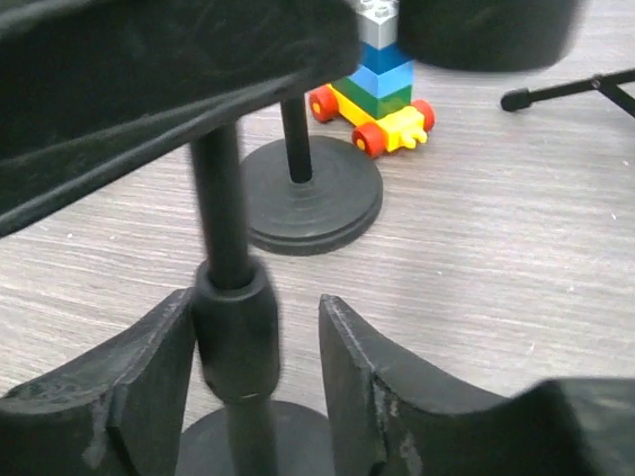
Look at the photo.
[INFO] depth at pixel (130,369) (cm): 8.3
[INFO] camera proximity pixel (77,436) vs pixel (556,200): pixel (77,436)
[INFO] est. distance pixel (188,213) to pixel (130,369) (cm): 28.8
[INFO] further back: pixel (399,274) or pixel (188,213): pixel (188,213)
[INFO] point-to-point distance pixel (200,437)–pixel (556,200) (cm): 27.4
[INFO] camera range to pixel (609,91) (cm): 36.9
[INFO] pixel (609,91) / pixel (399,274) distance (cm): 20.8
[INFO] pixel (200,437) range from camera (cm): 23.7
